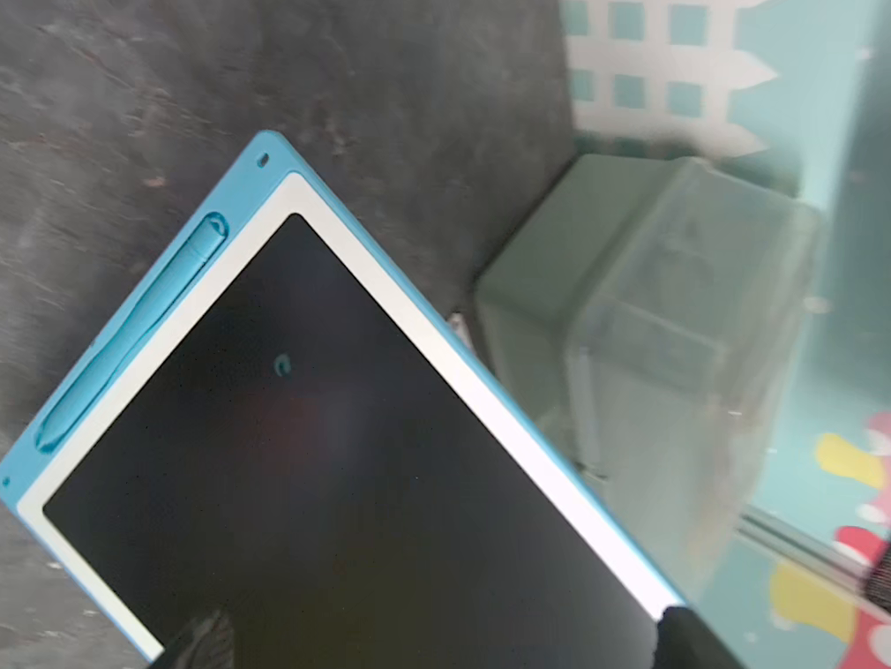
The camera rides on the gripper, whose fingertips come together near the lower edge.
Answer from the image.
What is the separation between the fingertips and the tablet at column 275, row 457? -> ~135 mm.
